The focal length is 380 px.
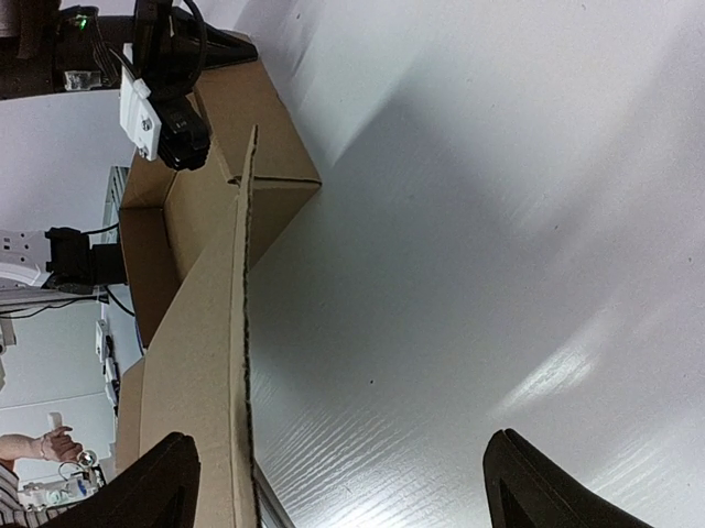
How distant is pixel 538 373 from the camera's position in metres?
0.142

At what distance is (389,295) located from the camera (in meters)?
0.198

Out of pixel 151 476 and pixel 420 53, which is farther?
pixel 420 53

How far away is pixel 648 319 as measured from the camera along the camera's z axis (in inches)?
4.27

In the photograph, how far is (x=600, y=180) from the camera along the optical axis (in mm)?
119

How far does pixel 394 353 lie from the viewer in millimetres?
197

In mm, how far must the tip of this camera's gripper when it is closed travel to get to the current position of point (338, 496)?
187

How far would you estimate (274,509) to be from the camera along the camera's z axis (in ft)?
1.014

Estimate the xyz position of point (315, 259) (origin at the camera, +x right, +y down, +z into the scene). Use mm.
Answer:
(-18, -4, 238)

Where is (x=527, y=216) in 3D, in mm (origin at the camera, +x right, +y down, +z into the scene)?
(75, -20, 143)

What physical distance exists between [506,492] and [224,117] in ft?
0.804

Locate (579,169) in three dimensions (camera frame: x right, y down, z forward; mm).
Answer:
(92, -37, 125)

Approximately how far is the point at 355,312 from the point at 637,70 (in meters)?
0.187

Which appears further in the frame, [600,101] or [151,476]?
[600,101]

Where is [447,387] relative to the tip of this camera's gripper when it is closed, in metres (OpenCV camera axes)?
(0.051, 0.008, 0.081)

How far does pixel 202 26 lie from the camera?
0.226 meters

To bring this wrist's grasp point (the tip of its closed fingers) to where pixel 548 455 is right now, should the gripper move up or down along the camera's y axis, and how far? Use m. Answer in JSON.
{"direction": "down", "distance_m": 0.033}

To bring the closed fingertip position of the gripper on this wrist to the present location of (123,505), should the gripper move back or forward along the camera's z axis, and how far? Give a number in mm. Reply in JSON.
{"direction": "back", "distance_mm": 35}

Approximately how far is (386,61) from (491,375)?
17.1cm

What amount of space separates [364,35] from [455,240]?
0.135 metres

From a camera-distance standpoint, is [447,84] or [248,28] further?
[248,28]

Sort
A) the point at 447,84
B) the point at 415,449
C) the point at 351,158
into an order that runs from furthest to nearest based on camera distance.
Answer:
the point at 351,158 → the point at 415,449 → the point at 447,84

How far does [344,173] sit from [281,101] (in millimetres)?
89

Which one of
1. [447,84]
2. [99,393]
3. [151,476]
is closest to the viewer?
[151,476]

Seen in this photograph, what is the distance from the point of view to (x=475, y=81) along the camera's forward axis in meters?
0.153

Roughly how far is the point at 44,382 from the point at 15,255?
1467 millimetres

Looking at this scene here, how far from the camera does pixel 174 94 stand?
0.660 feet
